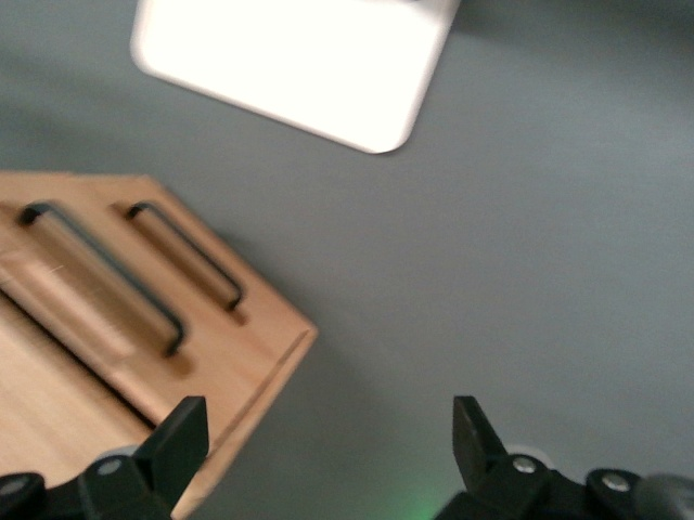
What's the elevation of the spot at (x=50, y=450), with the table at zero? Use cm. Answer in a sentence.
It's 34.5cm up.
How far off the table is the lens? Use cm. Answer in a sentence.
The camera is at 56.3cm.
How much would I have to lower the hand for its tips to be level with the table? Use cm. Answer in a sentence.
The tips are 42.7cm up.
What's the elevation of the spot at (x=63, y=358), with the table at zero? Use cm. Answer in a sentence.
Its height is 31.9cm.
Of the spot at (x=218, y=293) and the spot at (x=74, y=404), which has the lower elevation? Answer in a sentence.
It's the spot at (x=218, y=293).
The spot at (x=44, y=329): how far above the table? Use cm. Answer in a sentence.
It's 31.0cm up.
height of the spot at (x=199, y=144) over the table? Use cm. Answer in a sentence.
It's 0.0cm up.
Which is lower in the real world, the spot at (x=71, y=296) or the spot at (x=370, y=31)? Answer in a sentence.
It's the spot at (x=370, y=31).
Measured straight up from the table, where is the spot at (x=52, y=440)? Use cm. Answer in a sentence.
Its height is 34.4cm.
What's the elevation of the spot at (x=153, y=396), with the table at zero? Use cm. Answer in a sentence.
Its height is 31.0cm.
